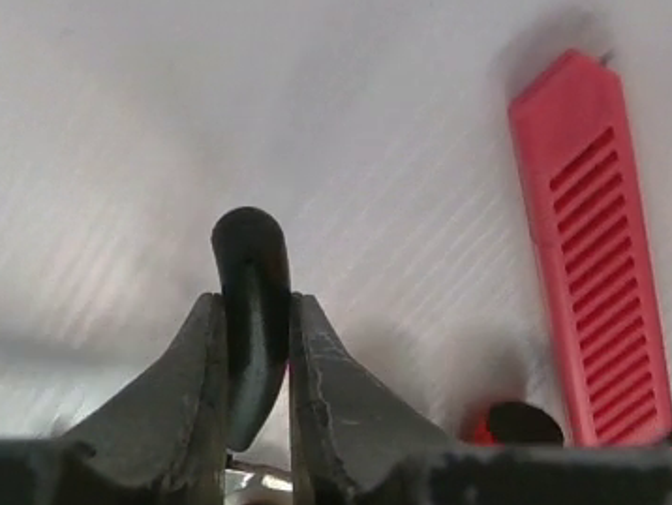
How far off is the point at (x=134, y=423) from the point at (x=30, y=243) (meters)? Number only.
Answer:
0.101
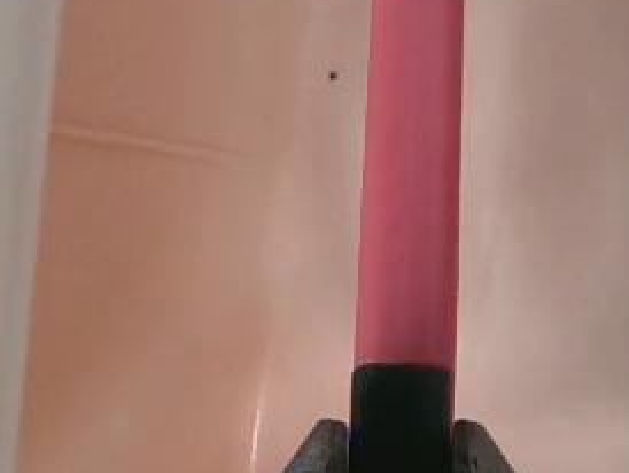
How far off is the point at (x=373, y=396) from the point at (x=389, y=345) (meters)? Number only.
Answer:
0.008
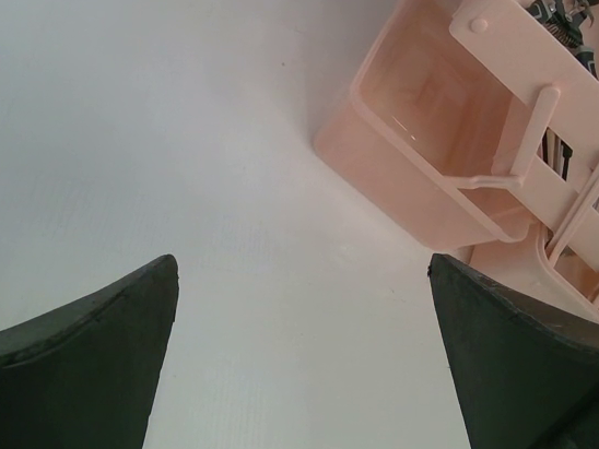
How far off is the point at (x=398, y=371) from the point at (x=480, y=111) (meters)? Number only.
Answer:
0.391
